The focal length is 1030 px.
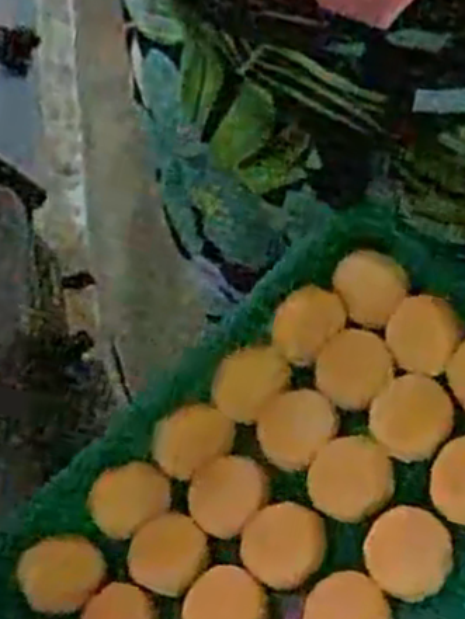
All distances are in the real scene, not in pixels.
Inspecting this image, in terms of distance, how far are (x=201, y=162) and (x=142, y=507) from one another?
19.6cm

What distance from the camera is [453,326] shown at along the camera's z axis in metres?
0.458

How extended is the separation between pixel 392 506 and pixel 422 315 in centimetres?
8.9

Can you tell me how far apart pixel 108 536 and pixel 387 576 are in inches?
5.59

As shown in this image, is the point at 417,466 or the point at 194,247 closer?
the point at 417,466

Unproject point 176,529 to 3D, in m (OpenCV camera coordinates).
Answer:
(-0.027, 0.106, 0.489)

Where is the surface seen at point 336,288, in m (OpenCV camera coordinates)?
(0.050, -0.010, 0.498)

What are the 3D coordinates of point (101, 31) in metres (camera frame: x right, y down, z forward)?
(-0.114, -0.245, 0.966)

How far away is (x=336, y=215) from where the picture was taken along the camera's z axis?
0.571 meters

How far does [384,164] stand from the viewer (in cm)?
55.3

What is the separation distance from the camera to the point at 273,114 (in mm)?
552

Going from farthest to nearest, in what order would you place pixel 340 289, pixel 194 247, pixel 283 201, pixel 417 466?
1. pixel 194 247
2. pixel 283 201
3. pixel 340 289
4. pixel 417 466

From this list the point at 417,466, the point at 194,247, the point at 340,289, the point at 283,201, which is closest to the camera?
the point at 417,466

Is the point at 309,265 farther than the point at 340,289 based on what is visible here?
Yes

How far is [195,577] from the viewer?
18.79 inches

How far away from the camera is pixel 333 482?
468 millimetres

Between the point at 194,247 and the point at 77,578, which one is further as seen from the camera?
the point at 194,247

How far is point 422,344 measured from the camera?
18.51 inches

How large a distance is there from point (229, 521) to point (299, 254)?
0.553 feet

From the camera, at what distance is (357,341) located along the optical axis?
49.6 centimetres

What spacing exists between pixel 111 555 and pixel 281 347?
131mm

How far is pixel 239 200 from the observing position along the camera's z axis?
58.0cm

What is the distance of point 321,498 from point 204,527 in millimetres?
60
